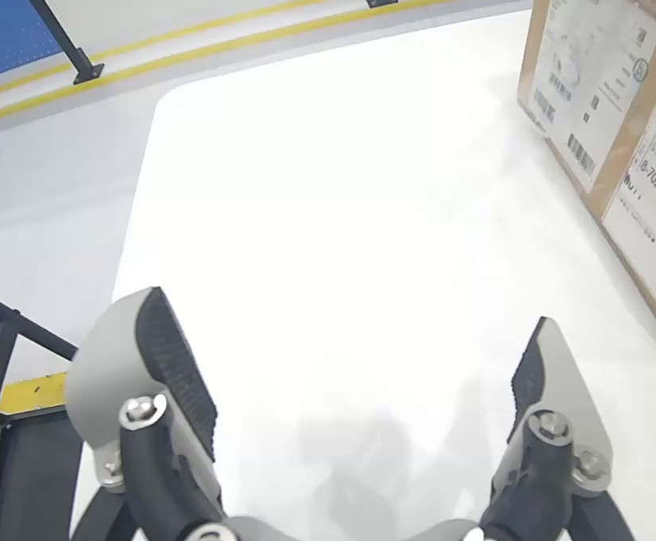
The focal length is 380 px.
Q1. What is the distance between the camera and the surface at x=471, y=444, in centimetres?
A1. 17.0 centimetres

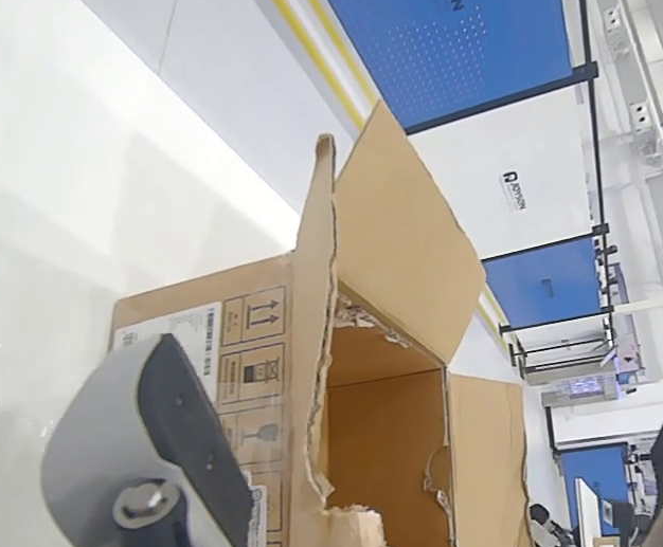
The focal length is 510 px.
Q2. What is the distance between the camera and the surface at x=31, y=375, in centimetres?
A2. 35.0 centimetres

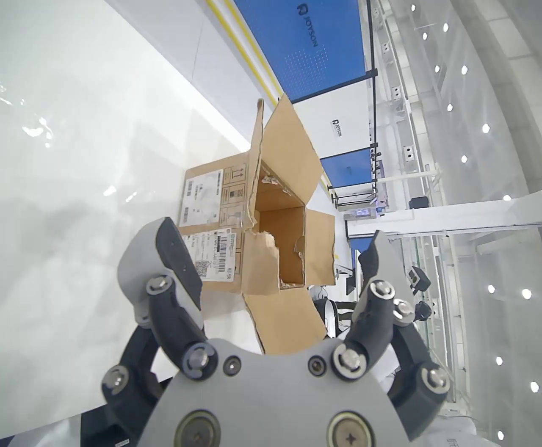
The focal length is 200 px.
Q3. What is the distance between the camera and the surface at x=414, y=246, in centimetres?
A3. 738.5 centimetres

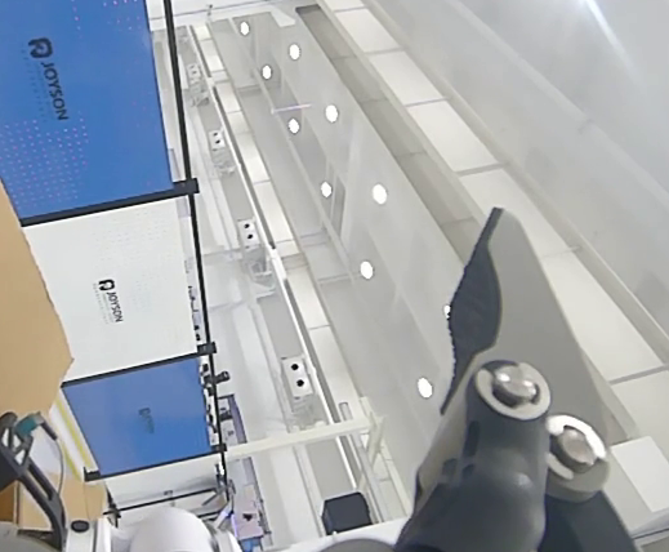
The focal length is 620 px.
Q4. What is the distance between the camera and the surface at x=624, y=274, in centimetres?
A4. 864.6 centimetres

